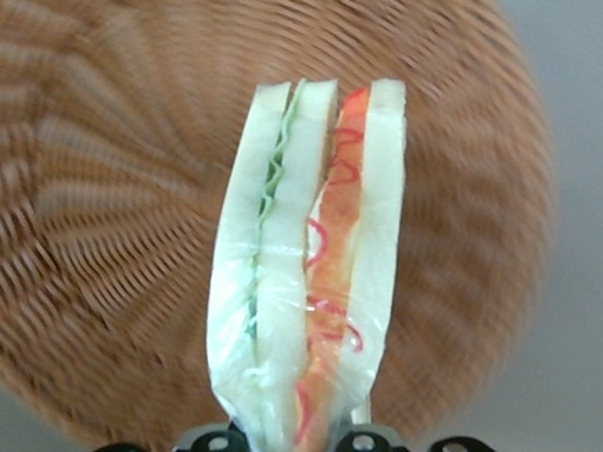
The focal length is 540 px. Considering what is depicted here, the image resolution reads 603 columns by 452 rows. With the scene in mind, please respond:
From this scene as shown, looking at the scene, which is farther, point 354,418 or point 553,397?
point 553,397

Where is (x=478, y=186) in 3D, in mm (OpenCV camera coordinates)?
(85, -19, 253)

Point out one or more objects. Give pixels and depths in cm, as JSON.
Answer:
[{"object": "basket", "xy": [70, 193], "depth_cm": 29.4}, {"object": "sandwich", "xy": [305, 290], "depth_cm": 13.0}]

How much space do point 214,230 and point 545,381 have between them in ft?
0.700

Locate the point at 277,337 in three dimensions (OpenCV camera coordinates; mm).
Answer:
(-5, 26, 126)

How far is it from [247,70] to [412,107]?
8.4 cm

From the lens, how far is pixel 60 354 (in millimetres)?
294

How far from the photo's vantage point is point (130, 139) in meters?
0.285

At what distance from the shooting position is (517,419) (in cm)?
31.9

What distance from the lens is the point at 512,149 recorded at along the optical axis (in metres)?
0.224

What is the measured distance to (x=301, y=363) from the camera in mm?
124

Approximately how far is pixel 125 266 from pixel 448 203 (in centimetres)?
17.8

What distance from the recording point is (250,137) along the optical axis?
0.154 m

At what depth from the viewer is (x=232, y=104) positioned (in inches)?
10.89

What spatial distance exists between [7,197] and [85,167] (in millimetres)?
41

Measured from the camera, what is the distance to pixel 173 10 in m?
0.263

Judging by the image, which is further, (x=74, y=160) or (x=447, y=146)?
(x=74, y=160)

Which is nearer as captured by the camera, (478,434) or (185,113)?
(185,113)
